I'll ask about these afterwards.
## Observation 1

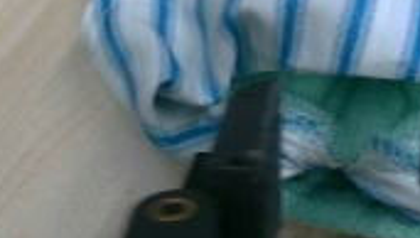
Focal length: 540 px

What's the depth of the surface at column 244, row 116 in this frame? approx. 8.3cm
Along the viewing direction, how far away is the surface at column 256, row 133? approx. 7.8cm
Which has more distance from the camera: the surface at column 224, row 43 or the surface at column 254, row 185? the surface at column 224, row 43
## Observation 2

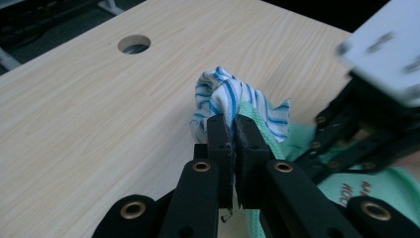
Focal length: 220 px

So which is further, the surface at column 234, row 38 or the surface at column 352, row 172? the surface at column 234, row 38
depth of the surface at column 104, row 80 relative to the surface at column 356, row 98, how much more approx. 11.2cm
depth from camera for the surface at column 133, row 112 approx. 25.3cm
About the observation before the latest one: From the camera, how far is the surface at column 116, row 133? approx. 15.0cm
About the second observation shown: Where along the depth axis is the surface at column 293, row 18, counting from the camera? approx. 38.4cm
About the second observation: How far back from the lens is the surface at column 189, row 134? approx. 23.8cm
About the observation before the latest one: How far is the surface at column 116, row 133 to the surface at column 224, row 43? approx. 6.0cm
